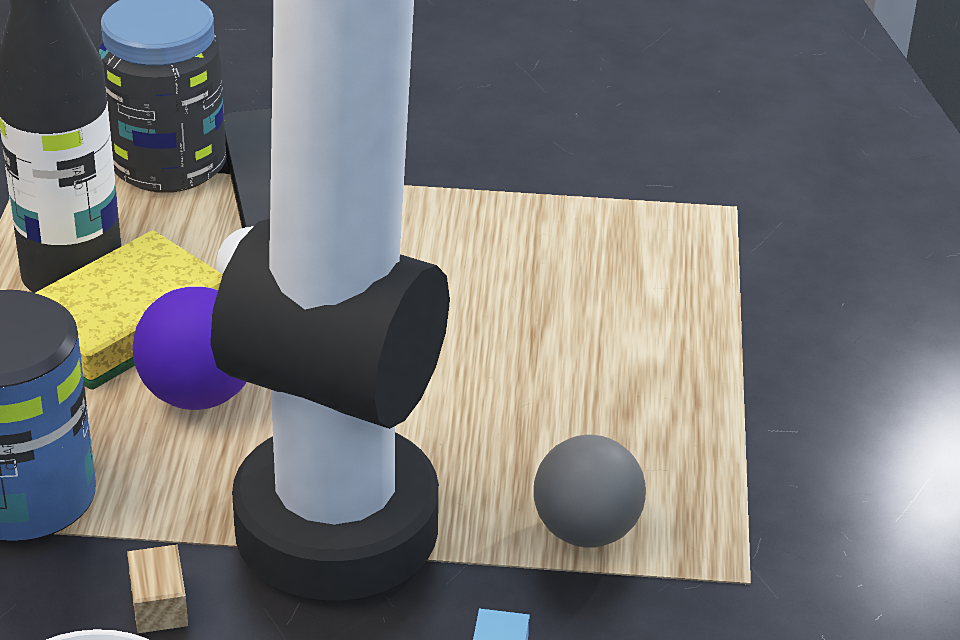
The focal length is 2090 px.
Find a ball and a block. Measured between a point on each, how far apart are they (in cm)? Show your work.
Ball: at (182, 351), depth ≈ 109.5 cm
Block: at (157, 588), depth ≈ 100.2 cm
Difference in the image plane ≈ 11.2 cm
Depth difference = 109.5 - 100.2 = 9.3 cm
Total distance = sqrt(difference in the image plane^2 + depth difference^2) = sqrt(11.2^2 + 9.3^2) = 14.6 cm
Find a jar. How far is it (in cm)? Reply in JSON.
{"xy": [163, 93], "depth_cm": 124.8}
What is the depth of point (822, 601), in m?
1.039
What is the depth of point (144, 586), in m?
1.003
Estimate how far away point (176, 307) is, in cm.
110.3
